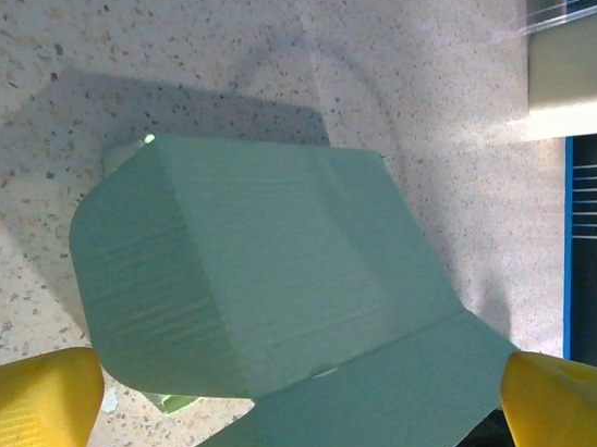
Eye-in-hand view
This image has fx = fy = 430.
what is distance of the point at [521, 274] to the camera
[cm]
Answer:
51.2
Say the depth of the point at [35, 159]. [cm]
Answer:
16.6
Measure how much further back the point at [170, 74] is relative to the point at [32, 302]. [cm]
Answer:
3.8
